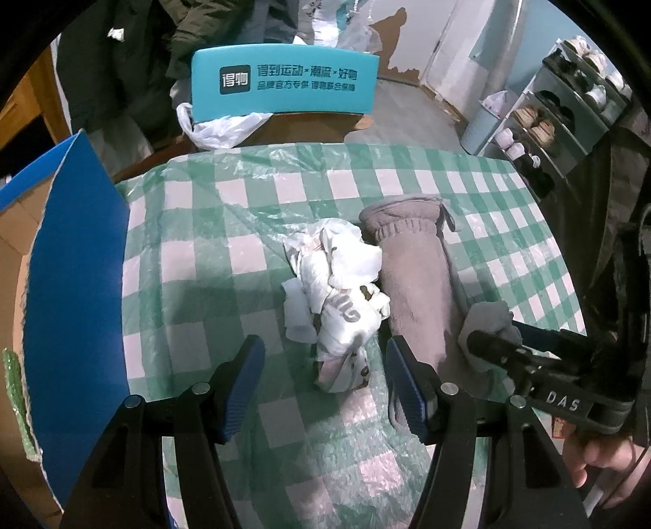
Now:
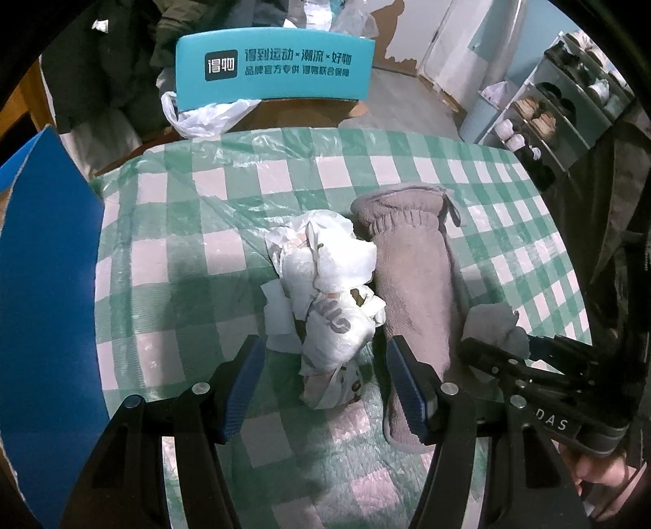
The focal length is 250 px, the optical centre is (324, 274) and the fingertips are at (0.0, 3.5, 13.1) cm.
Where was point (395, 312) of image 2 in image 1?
[399, 306]
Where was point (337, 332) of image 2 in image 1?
[349, 322]
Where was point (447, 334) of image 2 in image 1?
[447, 328]
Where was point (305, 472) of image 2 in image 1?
[318, 453]
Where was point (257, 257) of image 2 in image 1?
[276, 259]
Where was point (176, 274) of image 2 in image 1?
[203, 272]
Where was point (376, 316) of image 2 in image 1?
[382, 310]
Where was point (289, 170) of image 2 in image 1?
[303, 182]
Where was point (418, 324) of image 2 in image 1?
[420, 317]
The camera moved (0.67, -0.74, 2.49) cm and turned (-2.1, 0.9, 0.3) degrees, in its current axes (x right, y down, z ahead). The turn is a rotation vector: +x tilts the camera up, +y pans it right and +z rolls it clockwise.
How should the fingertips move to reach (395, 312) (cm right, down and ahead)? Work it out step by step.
In image 1: (399, 306)
Lens distortion: small
With the camera's turn undone = (399, 306) rotated by (2.1, -0.9, -0.3) degrees = (395, 296)
Parallax in y = 296 - 312 = -16 px
Pixels from centre = 296 - 274 = 22 px
Depth = (focal length * move down - pixels from centre * move ahead) / parallax = (250 * (-0.74) - 22 * 2.49) / (-16) = (-185 - 54.78) / (-16) = -239.78 / (-16) = 15.0 cm
Right of the camera ≈ 4.5 cm
Down from the camera ≈ 2.4 cm
Offset = (right, down, depth) - fingertips = (4.5, 2.4, 15.0) - (0.0, 3.5, 13.1) = (4.5, -1.1, 1.9) cm
Would closing now pinch that exact spot? no
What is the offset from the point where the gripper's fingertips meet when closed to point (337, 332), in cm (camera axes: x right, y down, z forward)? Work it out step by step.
In image 1: (349, 322)
Lens distortion: small
With the camera's turn undone = (349, 322) rotated by (2.1, -0.9, -0.3) degrees = (345, 312)
Parallax in y = 312 - 332 = -20 px
Pixels from centre = 312 - 274 = 38 px
Depth = (focal length * move down - pixels from centre * move ahead) / parallax = (250 * (-0.74) - 38 * 2.49) / (-20) = (-185 - 94.62) / (-20) = -279.62 / (-20) = 14.0 cm
Right of the camera = (x - centre x) * depth / focal length = (337 - 324) * 14.0 / 250 = 0.7 cm
Down from the camera = (y - centre y) * depth / focal length = (332 - 274) * 14.0 / 250 = 3.2 cm
Offset = (right, down, depth) - fingertips = (0.7, 3.2, 14.0) - (0.0, 3.5, 13.1) = (0.7, -0.3, 0.9) cm
Would closing now pinch that exact spot? maybe
